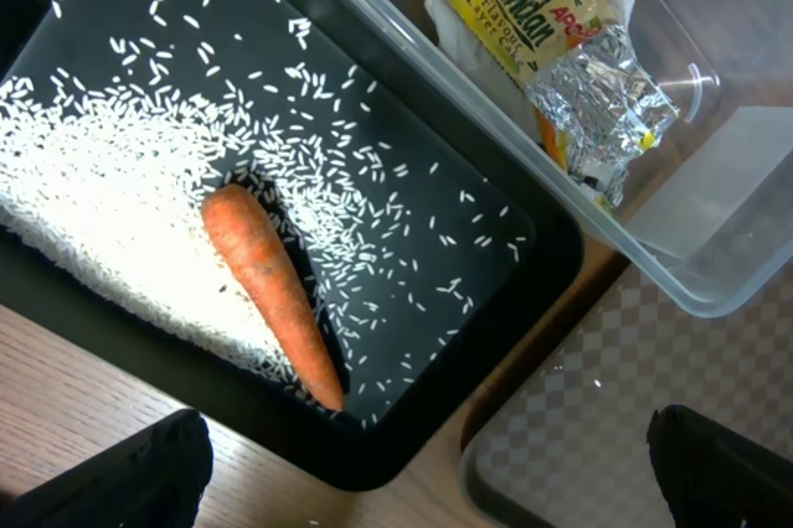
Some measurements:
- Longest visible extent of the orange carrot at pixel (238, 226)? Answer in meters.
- Around 0.133 meters.
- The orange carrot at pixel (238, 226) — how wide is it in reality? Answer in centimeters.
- Around 2.4 centimeters.
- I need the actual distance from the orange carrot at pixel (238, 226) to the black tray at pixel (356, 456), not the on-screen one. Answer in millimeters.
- Around 153 millimeters.
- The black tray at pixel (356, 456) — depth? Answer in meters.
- Around 0.283 meters.
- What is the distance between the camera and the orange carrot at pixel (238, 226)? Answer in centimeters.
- Around 21.8 centimeters.
